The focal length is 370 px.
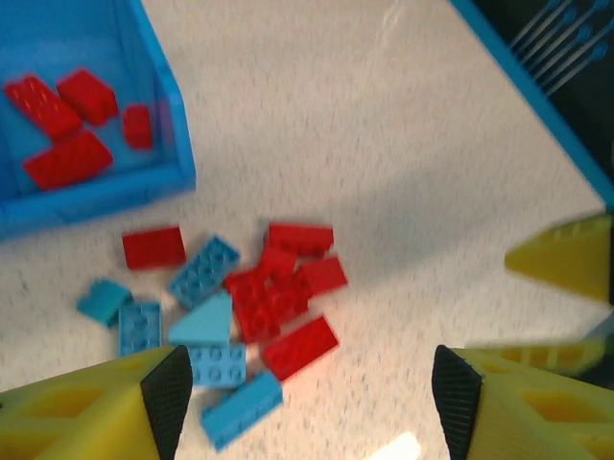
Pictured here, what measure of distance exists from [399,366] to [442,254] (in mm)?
143

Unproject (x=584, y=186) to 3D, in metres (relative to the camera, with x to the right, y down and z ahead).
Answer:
(0.422, -0.066, 0.560)

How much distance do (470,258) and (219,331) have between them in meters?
0.305

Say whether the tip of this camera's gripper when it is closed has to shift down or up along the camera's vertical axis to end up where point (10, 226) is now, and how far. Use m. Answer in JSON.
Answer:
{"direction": "up", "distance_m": 0.036}

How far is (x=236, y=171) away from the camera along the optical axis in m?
0.400

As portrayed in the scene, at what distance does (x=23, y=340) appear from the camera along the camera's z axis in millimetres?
287

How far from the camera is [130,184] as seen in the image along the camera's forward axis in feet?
0.999

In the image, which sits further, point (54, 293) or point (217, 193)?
point (217, 193)

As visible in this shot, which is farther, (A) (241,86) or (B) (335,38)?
(B) (335,38)

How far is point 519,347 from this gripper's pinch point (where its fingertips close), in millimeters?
119

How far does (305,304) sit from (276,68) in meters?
0.309

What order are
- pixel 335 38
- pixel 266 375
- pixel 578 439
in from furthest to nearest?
pixel 335 38
pixel 266 375
pixel 578 439

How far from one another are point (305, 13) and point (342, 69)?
108mm

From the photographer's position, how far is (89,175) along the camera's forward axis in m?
0.344

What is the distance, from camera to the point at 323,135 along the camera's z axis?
0.454 meters

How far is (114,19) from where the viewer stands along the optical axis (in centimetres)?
39.4

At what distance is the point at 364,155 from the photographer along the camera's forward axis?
0.460 meters

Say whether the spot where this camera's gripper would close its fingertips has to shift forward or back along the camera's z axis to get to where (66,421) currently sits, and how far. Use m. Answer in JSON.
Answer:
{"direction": "back", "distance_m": 0.035}

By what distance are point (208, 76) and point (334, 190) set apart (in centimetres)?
20.2

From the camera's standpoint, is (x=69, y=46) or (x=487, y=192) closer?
(x=69, y=46)

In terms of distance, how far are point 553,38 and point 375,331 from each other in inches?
22.75

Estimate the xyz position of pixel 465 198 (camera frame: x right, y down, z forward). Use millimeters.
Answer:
(205, -40, 480)

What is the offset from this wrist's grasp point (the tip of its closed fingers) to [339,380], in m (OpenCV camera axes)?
(0.028, 0.106, 0.250)

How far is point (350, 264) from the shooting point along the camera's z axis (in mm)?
395

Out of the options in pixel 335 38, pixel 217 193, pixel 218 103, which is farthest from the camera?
pixel 335 38

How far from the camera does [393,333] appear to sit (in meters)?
0.378

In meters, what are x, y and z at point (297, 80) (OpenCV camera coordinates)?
(-0.012, -0.192, 0.479)
